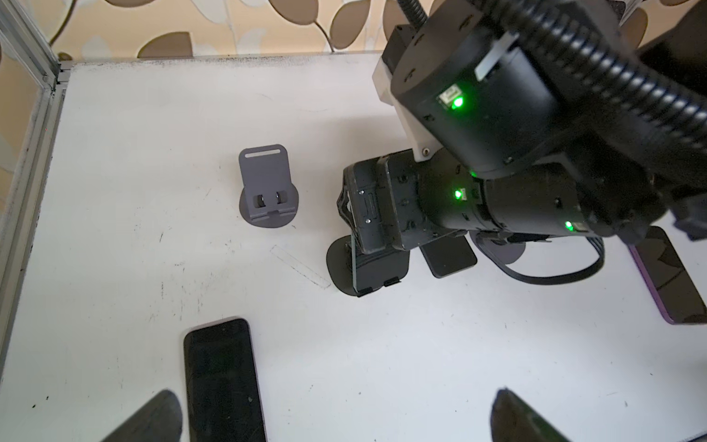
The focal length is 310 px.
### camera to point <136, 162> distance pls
43.7 cm

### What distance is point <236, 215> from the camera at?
42.2 cm

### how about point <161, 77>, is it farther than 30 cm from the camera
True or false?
true

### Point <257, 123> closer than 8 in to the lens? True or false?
false

